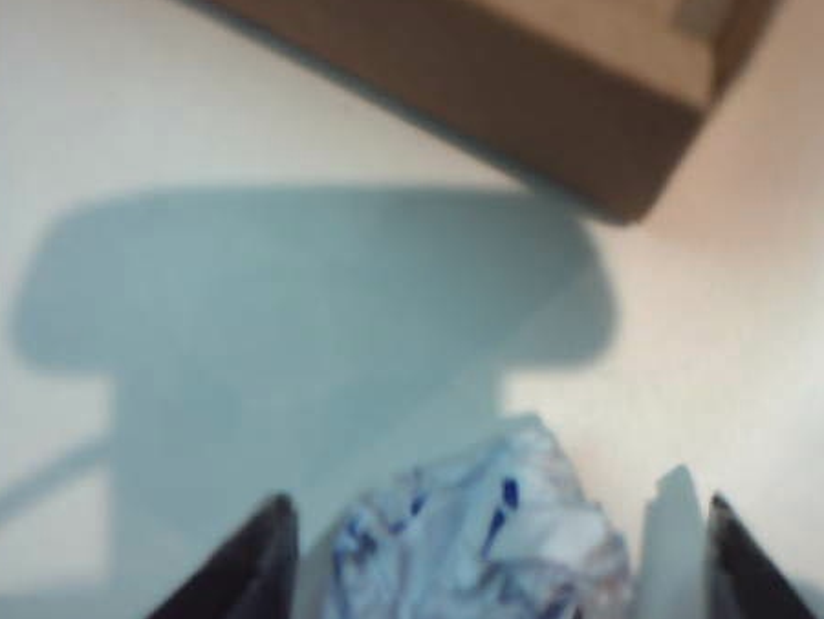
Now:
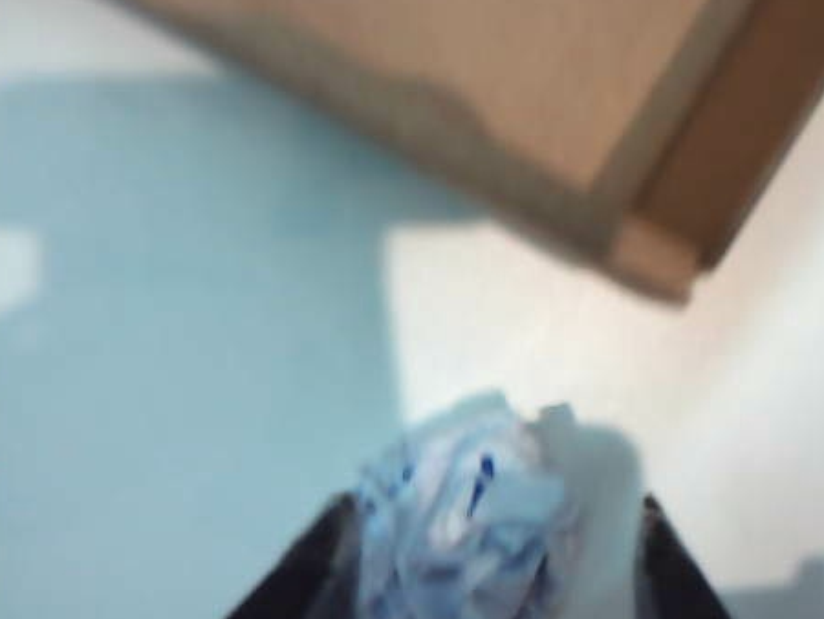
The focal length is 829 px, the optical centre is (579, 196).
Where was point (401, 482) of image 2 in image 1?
[410, 516]
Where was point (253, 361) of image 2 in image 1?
[239, 372]
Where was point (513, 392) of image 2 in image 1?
[544, 400]
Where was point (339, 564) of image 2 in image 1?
on the gripper
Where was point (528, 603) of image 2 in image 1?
out of view
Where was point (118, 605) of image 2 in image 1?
out of view
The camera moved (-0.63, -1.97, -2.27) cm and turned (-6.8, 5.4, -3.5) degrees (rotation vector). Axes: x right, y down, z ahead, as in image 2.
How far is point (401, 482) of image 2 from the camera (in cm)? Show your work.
Same point in image 1: (410, 516)
Lens distortion: small
With the camera's turn undone = (410, 516) rotated by (6.8, -5.4, 3.5) degrees = (318, 401)
Parallax in x = 318 - 401 = -83 px
Pixels from centre = 318 - 579 = -261 px
Depth = (focal length · move right - pixels from centre · move ahead) / parallax = (829 · (-0.63) - (-261) · (-2.27)) / (-83) = (-522.27 - 592.47) / (-83) = -1114.74 / (-83) = 13.4 cm
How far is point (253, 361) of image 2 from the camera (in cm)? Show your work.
Same point in image 1: (239, 372)
Lens distortion: small
With the camera's turn undone = (239, 372) rotated by (6.8, -5.4, 3.5) degrees = (143, 253)
Parallax in x = 143 - 253 = -110 px
Pixels from centre = 143 - 579 = -436 px
Depth = (focal length · move right - pixels from centre · move ahead) / parallax = (829 · (-0.63) - (-436) · (-2.27)) / (-110) = (-522.27 - 989.72) / (-110) = -1511.99 / (-110) = 13.7 cm
